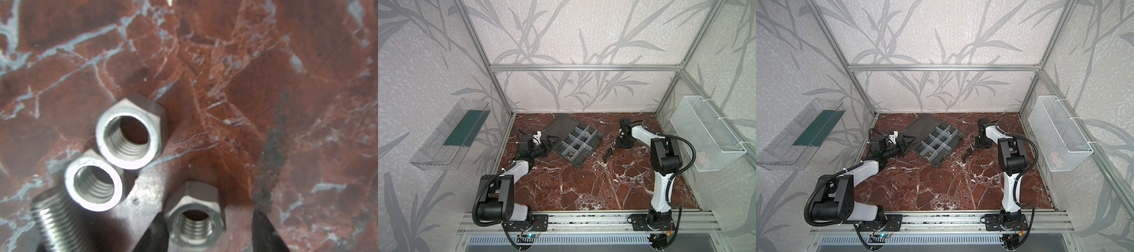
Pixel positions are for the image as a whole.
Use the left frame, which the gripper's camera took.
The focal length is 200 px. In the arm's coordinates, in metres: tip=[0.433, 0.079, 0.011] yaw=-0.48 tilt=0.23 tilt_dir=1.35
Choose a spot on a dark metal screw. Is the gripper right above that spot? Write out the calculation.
Dark metal screw: at (66, 239)
Going straight down, the gripper lands at: (205, 222)
Gap right in the picture ≈ -0.057 m
Gap up in the picture ≈ 0.000 m
Picture right, in the arm's axes = (cos(yaw), sin(yaw)) = (cos(-0.48), sin(-0.48)) = (0.887, -0.462)
Picture up, in the arm's axes = (-sin(yaw), cos(yaw)) = (0.462, 0.887)
Move = gap right * picture right + gap up * picture up = -0.057 * (0.887, -0.462) + 0.000 * (0.462, 0.887) = (-0.051, 0.026) m
Target = tip + move = (0.433, 0.079) + (-0.051, 0.026) = (0.382, 0.105) m
Length of the move = sqrt((-0.051)^2 + 0.026^2) = 0.057 m
Lined up (within 0.02 m)? 0.057 >= 0.02, so no
